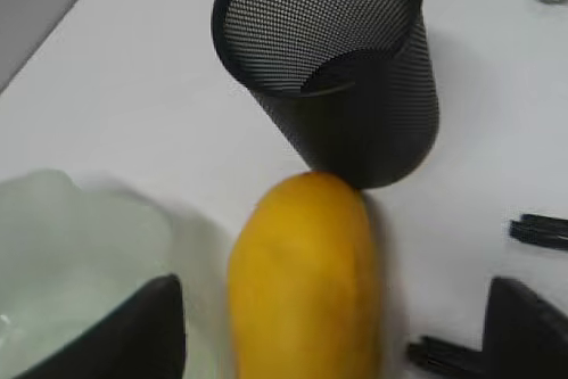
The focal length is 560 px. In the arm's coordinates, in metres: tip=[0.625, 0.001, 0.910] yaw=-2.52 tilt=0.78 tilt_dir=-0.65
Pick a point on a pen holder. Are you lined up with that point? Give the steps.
Pen holder: pixel (330, 51)
Spot straight below the gripper: (415, 359)
Offset right in the image: about -0.034 m
Offset up in the image: about 0.152 m
Image right, in the arm's axes = (cos(yaw), sin(yaw)) = (cos(-2.52), sin(-2.52)) = (-0.813, -0.582)
Image up, in the arm's axes = (-sin(yaw), cos(yaw)) = (0.582, -0.813)
Move = offset right * image right + offset up * image up = -0.034 * (-0.813, -0.582) + 0.152 * (0.582, -0.813) = (0.116, -0.104) m
New position = tip + move = (0.625, 0.001) + (0.116, -0.104) = (0.741, -0.103) m
Distance to move = sqrt(0.116^2 + (-0.104)^2) = 0.156 m
Lined up (within 0.02 m)? 0.156 >= 0.02, so no
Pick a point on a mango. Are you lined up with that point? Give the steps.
Mango: pixel (302, 313)
Spot straight below the gripper: (415, 359)
Offset right in the image: about -0.035 m
Offset up in the image: about 0.015 m
Image right, in the arm's axes = (cos(yaw), sin(yaw)) = (cos(-2.52), sin(-2.52)) = (-0.813, -0.582)
Image up, in the arm's axes = (-sin(yaw), cos(yaw)) = (0.582, -0.813)
Move = offset right * image right + offset up * image up = -0.035 * (-0.813, -0.582) + 0.015 * (0.582, -0.813) = (0.037, 0.008) m
New position = tip + move = (0.625, 0.001) + (0.037, 0.008) = (0.662, 0.009) m
Distance to move = sqrt(0.037^2 + 0.008^2) = 0.038 m
Lined up (within 0.02 m)? 0.038 >= 0.02, so no
